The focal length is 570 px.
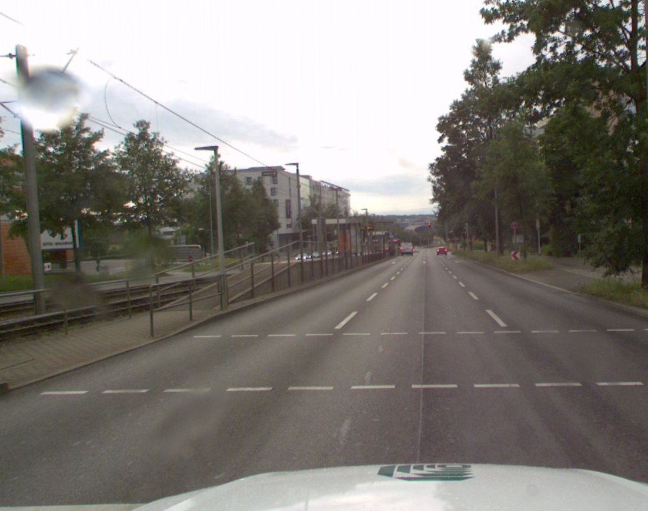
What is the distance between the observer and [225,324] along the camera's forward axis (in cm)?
1282

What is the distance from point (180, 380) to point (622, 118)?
44.9 feet

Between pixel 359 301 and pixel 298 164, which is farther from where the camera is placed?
pixel 298 164

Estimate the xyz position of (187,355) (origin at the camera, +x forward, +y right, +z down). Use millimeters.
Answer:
(9157, -1998, 1504)

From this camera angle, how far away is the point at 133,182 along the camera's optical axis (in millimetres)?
53054

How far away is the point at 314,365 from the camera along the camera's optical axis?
25.9ft

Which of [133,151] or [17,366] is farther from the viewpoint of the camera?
[133,151]

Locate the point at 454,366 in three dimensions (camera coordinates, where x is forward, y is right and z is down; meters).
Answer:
(7.21, 1.71, 1.43)

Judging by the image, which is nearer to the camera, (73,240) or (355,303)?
(355,303)

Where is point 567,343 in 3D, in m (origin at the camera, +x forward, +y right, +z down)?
(8.57, 3.89, 1.39)

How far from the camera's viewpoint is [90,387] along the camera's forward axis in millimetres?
7256

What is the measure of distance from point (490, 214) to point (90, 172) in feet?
99.0

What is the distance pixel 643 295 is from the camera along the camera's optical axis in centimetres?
1288

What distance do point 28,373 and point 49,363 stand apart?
2.32 ft

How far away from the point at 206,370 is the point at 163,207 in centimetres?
4846

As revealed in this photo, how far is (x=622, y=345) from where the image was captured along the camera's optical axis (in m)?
8.25

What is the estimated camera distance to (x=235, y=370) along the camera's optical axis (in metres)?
7.76

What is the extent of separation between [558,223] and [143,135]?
126 feet

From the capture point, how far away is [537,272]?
30.6m

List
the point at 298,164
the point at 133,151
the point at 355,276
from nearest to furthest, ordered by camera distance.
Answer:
the point at 298,164 → the point at 355,276 → the point at 133,151

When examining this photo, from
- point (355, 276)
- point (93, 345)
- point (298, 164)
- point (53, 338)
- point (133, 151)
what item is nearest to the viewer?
point (93, 345)

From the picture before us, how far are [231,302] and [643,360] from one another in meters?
11.6

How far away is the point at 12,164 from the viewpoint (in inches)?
1368
